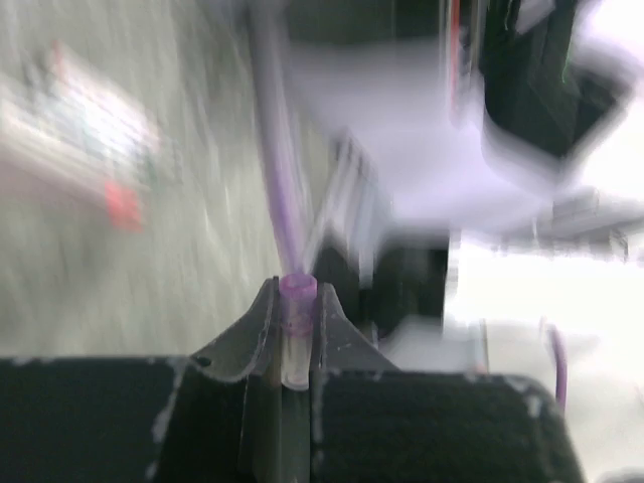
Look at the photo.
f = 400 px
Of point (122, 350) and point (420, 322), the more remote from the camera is point (420, 322).
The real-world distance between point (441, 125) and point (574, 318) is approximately 13.6 inches.
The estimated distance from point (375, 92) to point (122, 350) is 18.0 inches.
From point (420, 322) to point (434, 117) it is 13.1 inches.
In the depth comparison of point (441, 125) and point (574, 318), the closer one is point (574, 318).
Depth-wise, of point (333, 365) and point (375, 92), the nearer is point (333, 365).
